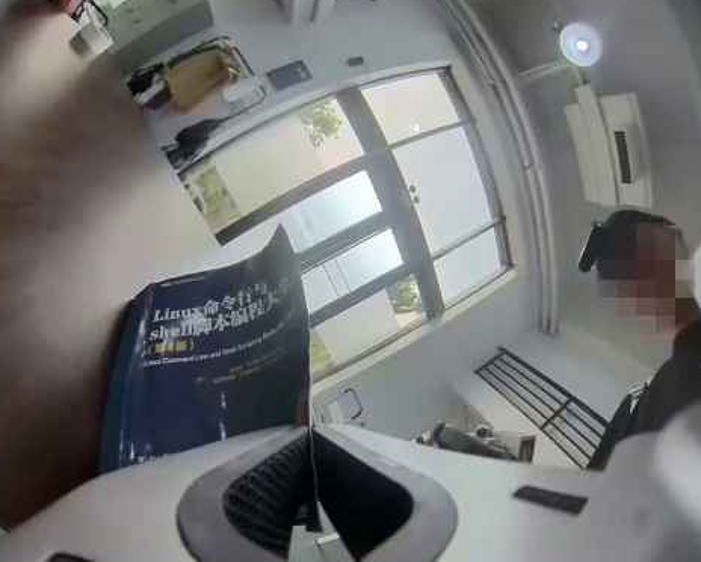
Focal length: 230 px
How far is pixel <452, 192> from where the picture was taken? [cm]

~347.7 cm

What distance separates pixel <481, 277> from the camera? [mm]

~3982 mm

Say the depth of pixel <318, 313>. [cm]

~316.4 cm

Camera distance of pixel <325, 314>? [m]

~3.197 m

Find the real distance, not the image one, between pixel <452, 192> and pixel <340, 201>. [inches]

~71.3 in

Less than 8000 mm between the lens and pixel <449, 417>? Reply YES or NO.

YES

